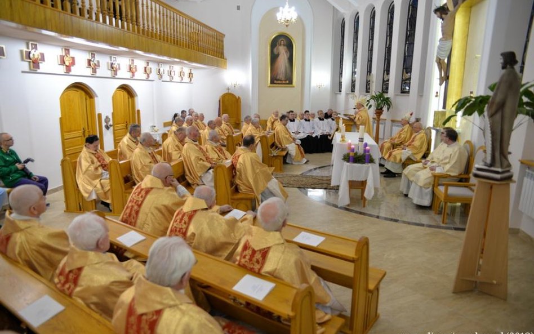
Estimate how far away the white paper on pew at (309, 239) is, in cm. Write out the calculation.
Endpoints: (292, 240), (325, 237)
Physical size ≈ 28.3 cm
Apparent size = √((325 - 292)² + (240 - 237)²) = 33 px
Focal length ≈ 360 px
Depth = focal length · physical size / apparent size = 360 · 28.3 / 33 = 308.7 cm
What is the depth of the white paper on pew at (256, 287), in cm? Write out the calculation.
Endpoints: (232, 288), (275, 284)
Physical size ≈ 28.2 cm
Apparent size = √((275 - 232)² + (288 - 284)²) = 43 px
Depth = focal length · physical size / apparent size = 360 · 28.2 / 43 = 236.1 cm
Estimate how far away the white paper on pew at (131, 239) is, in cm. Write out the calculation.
Endpoints: (116, 239), (145, 237)
Physical size ≈ 26.7 cm
Apparent size = √((145 - 116)² + (239 - 237)²) = 29 px
Depth = focal length · physical size / apparent size = 360 · 26.7 / 29 = 331.4 cm
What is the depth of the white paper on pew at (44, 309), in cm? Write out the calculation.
Endpoints: (25, 321), (56, 300)
Physical size ≈ 21.9 cm
Apparent size = √((56 - 25)² + (321 - 300)²) = 37 px
Depth = focal length · physical size / apparent size = 360 · 21.9 / 37 = 213.1 cm
